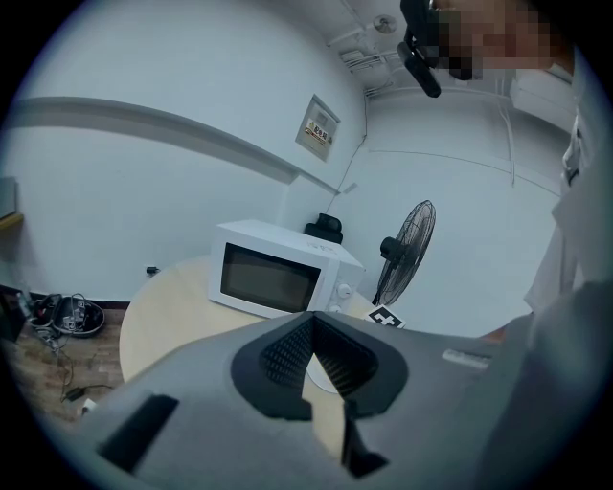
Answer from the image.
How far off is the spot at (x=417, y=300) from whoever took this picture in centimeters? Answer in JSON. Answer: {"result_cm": 117.1}
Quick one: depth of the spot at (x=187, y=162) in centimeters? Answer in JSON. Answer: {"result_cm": 76.1}
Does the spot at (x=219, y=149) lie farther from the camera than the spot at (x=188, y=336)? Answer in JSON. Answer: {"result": true}
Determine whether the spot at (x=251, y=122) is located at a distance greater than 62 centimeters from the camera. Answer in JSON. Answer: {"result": true}
